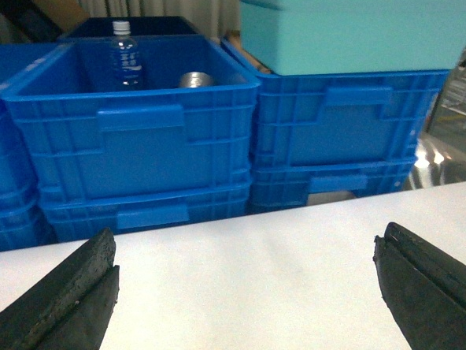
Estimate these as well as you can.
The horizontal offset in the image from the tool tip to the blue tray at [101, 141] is 16.1 cm left.
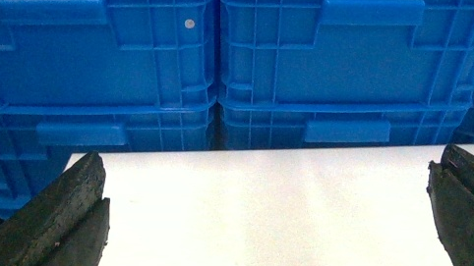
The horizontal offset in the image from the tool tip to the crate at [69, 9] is 17.2 cm left.
